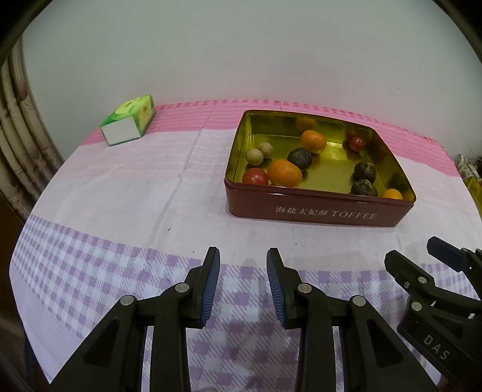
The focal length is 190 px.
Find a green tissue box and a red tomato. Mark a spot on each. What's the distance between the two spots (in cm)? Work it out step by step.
Green tissue box: at (128, 123), depth ≈ 30.8 cm
Red tomato: at (255, 176), depth ≈ 21.0 cm
Gap across the image ≈ 28.8 cm
Depth gap = 30.8 − 21.0 = 9.8 cm
Straight-line distance = √(gap across the image² + depth gap²) = √(28.8² + 9.8²) = 30.4 cm
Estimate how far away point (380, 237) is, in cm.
18.0
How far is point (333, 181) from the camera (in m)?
0.240
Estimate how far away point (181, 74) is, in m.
0.376
